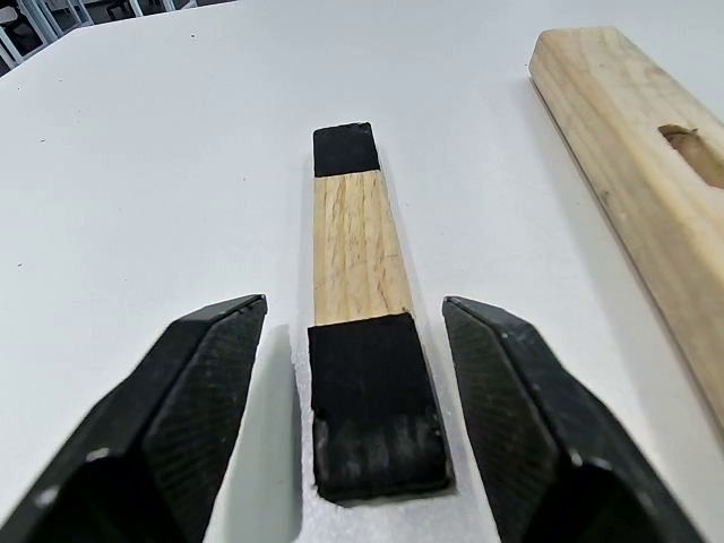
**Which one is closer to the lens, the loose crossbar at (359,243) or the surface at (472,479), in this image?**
the surface at (472,479)

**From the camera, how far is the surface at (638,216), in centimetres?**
roughly 10.5 cm

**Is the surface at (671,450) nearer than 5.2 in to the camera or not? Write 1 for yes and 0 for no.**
1

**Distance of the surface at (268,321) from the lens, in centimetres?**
roughly 11.2 cm

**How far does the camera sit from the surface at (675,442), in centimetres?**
roughly 8.1 cm

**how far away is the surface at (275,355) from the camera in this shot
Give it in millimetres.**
roughly 104 mm

